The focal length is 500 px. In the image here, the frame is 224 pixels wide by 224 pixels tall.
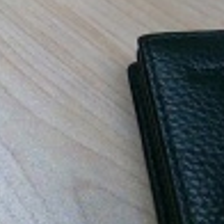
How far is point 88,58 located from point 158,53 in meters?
0.027

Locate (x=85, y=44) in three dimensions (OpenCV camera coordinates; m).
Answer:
(-0.009, -0.022, 0.164)

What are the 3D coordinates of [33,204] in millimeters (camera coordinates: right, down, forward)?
(-21, 25, 135)

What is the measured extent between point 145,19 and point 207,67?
0.038 m

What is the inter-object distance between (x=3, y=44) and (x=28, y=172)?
4.5 centimetres

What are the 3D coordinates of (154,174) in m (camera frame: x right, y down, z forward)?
(0.011, 0.017, 0.141)

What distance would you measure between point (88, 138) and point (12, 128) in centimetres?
2.2

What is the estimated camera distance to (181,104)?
137 mm

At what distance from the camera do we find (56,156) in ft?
0.468

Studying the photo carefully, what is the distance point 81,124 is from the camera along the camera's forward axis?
14.9 cm

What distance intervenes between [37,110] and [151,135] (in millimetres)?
35

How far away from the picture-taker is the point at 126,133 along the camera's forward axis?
14.9cm

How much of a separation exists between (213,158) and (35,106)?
0.054 metres

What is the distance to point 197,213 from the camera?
0.405 feet

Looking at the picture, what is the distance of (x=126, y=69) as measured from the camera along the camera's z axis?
0.161 meters

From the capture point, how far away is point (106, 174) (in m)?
0.142

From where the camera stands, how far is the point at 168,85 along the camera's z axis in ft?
0.458

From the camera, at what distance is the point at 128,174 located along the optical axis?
143 mm
